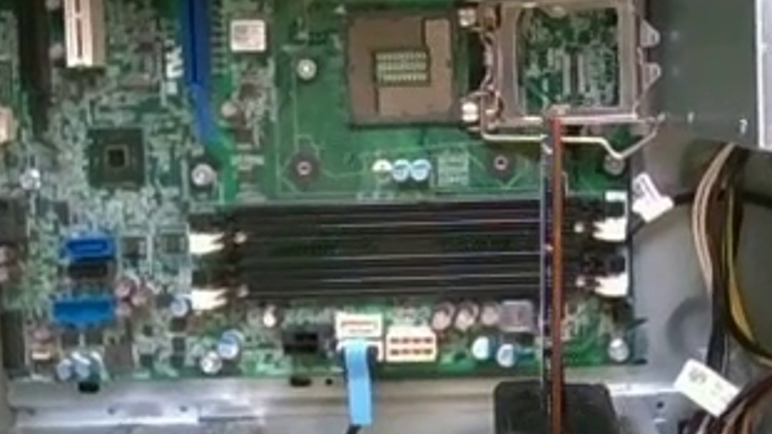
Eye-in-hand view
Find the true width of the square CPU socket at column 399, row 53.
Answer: 4.1 cm
